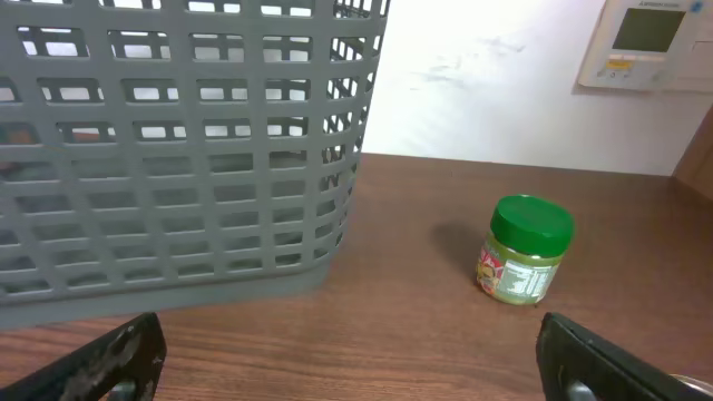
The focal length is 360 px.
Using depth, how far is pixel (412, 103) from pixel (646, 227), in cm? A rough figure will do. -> 36 cm
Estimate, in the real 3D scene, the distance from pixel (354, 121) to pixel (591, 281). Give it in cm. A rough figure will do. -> 31 cm
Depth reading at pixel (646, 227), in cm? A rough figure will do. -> 47 cm
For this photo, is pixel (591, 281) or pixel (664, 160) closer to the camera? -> Pixel (591, 281)
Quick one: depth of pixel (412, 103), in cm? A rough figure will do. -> 58 cm
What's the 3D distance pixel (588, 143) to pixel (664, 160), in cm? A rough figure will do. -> 14 cm
